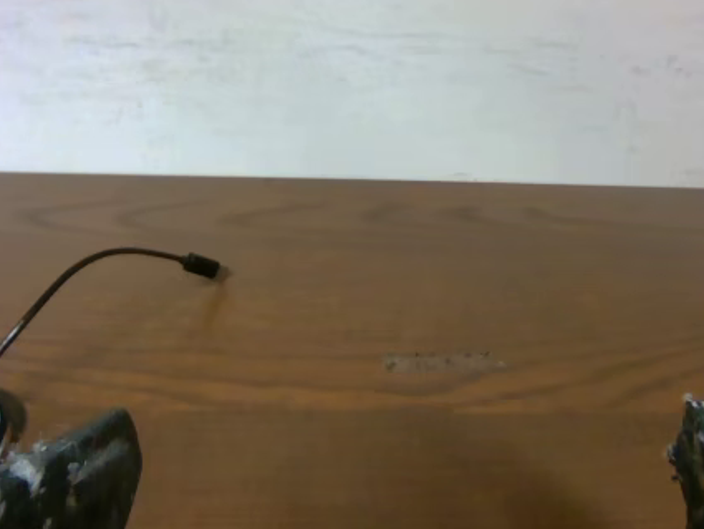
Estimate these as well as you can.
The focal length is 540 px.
how far away is pixel (370, 97) from the camera in this shot
~54.7 centimeters

Pixel (408, 254) — depth?
~47.0 centimeters

Could you work out the distance between pixel (174, 179) and pixel (564, 252)?
~41.2 centimeters

Please compute the straight-line distance between pixel (461, 422) and pixel (168, 189).
~40.9 centimeters

ok so pixel (564, 252) and pixel (174, 179), which one is further away from the camera in this shot
pixel (174, 179)

